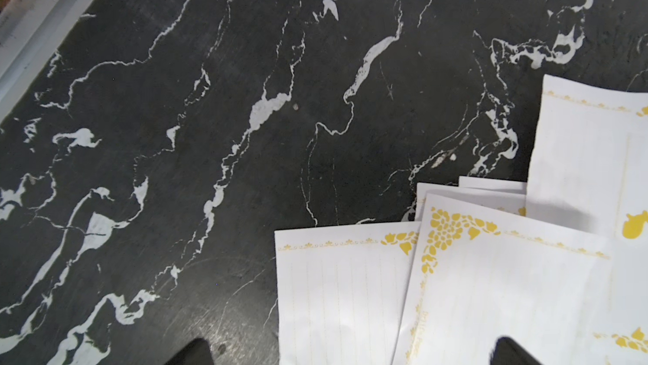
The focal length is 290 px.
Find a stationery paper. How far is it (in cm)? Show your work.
Pixel: (343, 266)
Opposite edges: (279, 342), (395, 338)
Span in pixels = √((395 − 279)² + (342 − 338)²) = 116 px
Real span ≈ 6.5 cm
Depth = focal length × real span ÷ span in pixels = 290 × 6.5 ÷ 116 = 16.2 cm
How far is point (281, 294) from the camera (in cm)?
16.3
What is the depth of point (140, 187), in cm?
15.9
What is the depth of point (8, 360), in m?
0.15
